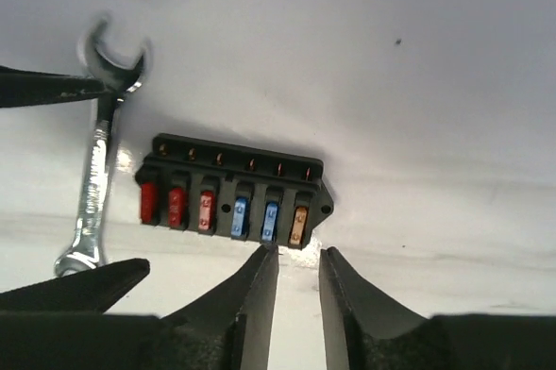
Depth-wise, along the approach, the wrench lies in front of the fingers by 4.9 cm.
The left-right offset of the wrench with respect to the end effector is 14.0 cm left.
